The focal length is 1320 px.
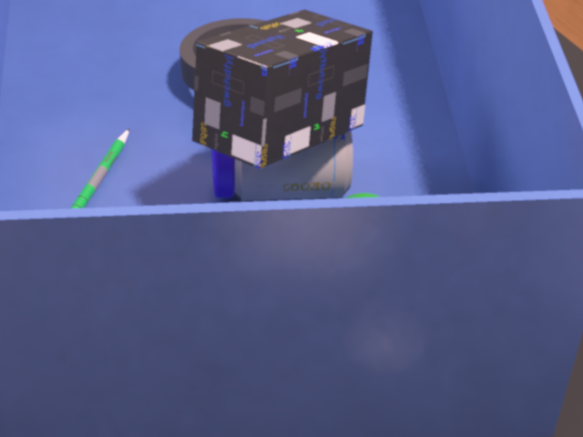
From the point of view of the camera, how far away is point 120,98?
114.0 cm

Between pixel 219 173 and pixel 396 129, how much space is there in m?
0.19

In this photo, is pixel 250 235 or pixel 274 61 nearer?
pixel 250 235

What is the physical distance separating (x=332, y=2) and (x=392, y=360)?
1.706 feet

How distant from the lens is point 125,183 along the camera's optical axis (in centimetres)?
106.1

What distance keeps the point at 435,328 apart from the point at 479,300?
33 mm

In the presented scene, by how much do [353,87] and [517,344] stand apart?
24.3 cm

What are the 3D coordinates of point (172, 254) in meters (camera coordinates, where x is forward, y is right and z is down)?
(0.745, -0.067, 0.020)

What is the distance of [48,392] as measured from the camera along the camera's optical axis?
81.9 cm

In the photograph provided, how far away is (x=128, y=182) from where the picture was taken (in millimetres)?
1062

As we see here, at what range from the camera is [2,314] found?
766mm

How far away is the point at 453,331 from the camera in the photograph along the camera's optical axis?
32.06 inches

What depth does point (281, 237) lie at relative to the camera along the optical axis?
744 millimetres

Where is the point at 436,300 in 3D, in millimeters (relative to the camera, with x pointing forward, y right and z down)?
(793, 87, 49)

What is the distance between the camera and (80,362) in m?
0.80
